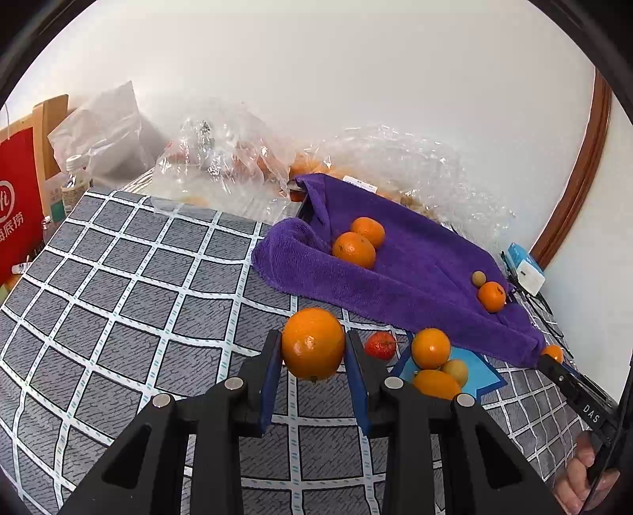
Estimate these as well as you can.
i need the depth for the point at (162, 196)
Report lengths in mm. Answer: Somewhere near 214mm.
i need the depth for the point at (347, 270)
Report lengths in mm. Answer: Somewhere near 177mm.
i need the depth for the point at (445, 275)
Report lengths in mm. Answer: Somewhere near 289mm.
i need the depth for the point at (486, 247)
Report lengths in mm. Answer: Somewhere near 430mm.
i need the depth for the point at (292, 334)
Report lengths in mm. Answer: Somewhere near 104mm.
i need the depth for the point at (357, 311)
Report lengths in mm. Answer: Somewhere near 191mm.
